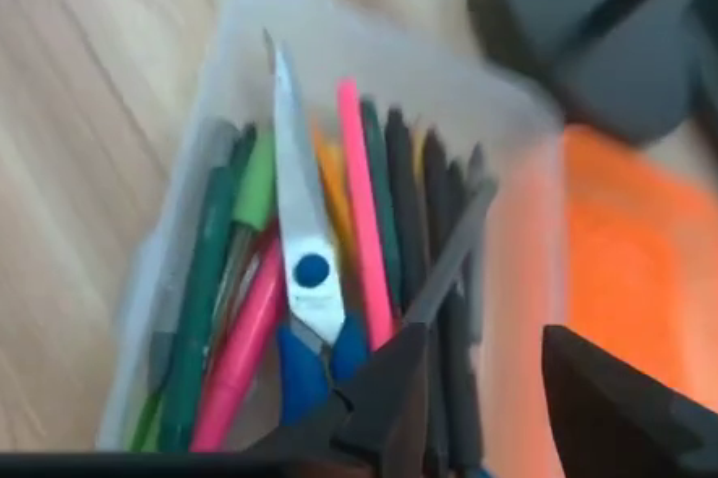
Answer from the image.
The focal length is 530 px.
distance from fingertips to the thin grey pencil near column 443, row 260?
6.7 cm

